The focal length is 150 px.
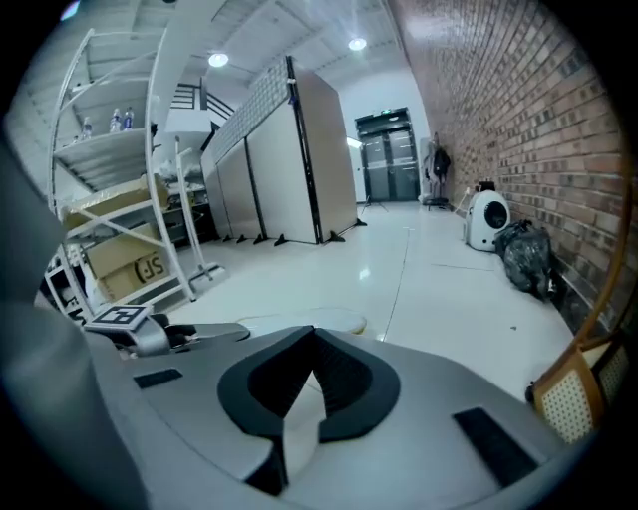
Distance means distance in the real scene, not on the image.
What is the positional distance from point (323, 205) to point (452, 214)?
7.551 ft

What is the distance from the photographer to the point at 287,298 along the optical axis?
664 millimetres

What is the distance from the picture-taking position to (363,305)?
547mm

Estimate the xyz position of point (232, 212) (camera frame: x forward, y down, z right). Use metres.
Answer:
(2.161, -0.635, -1.271)

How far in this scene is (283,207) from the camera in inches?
56.38

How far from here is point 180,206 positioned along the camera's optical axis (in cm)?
296.1

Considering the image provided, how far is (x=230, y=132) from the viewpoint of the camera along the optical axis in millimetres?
1532

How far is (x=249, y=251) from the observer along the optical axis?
4.994ft

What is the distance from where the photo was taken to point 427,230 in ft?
4.247

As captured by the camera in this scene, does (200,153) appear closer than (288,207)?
No

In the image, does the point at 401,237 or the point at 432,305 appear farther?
the point at 401,237

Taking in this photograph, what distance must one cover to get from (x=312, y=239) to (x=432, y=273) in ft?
3.090

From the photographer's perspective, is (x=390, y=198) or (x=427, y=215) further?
(x=390, y=198)

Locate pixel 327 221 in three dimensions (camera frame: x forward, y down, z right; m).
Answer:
(1.328, -0.282, 0.122)

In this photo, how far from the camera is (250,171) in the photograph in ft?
5.153

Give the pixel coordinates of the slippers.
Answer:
(319, 322)

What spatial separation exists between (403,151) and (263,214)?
4.974 metres

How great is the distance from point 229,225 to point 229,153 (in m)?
1.161
